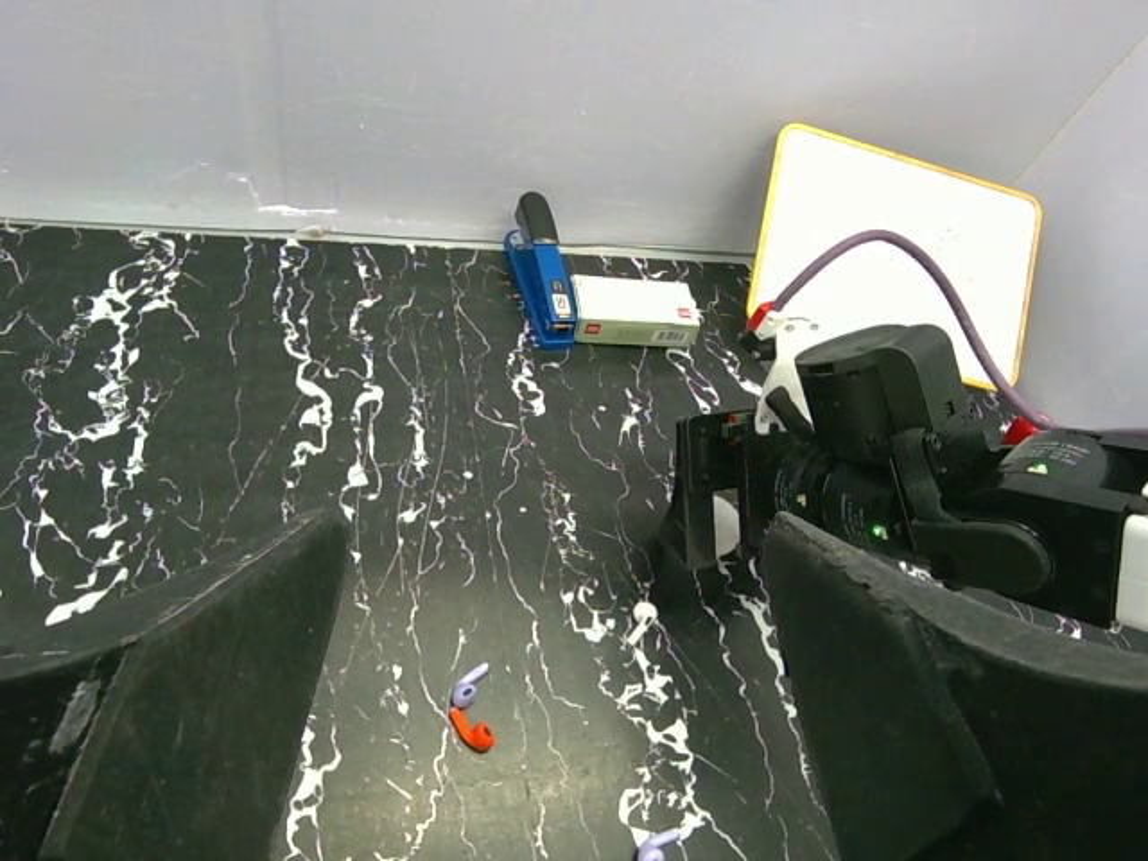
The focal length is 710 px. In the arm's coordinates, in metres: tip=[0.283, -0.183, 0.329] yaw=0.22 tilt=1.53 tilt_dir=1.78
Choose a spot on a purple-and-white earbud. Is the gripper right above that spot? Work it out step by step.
Purple-and-white earbud: at (463, 691)
Going straight down, the gripper lands at: (413, 800)
Gap right in the picture ≈ 0.022 m
Gap up in the picture ≈ 0.060 m
Picture right, in the arm's axes = (cos(yaw), sin(yaw)) = (cos(0.22), sin(0.22)) = (0.976, 0.218)
Picture up, in the arm's axes = (-sin(yaw), cos(yaw)) = (-0.218, 0.976)
Move = gap right * picture right + gap up * picture up = 0.022 * (0.976, 0.218) + 0.060 * (-0.218, 0.976) = (0.008, 0.063) m
Goal = tip + move = (0.283, -0.183) + (0.008, 0.063) = (0.291, -0.120) m
Distance to move = sqrt(0.008^2 + 0.063^2) = 0.064 m
Lined up (within 0.02 m)? 0.064 >= 0.02, so no
